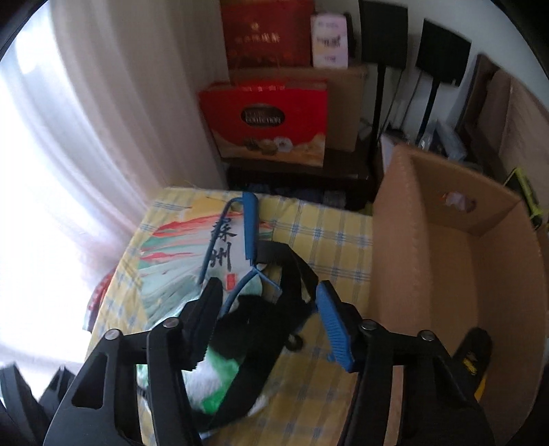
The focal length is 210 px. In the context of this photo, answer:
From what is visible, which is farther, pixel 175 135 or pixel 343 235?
pixel 175 135

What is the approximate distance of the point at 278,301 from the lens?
178mm

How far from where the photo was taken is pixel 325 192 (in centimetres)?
65.4

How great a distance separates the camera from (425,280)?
10.7 cm

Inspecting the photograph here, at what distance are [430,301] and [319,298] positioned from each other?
76mm

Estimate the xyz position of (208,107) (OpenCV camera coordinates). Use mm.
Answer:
(-160, -322, 483)

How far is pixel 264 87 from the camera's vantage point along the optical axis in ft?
1.353

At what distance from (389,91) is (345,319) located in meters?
0.961

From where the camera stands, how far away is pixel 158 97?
30.9cm

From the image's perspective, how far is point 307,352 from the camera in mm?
190

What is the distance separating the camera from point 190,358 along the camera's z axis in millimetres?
61

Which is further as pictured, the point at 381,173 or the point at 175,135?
the point at 381,173

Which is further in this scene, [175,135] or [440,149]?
[440,149]

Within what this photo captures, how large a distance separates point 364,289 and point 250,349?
0.145 metres

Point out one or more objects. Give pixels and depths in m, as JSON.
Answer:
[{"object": "open cardboard box", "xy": [443, 247], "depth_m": 0.223}]

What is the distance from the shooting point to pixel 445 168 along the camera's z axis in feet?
0.560

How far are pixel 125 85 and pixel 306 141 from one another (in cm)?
44.5

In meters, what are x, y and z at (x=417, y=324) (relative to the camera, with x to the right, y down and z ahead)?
(0.089, 0.058, 0.094)
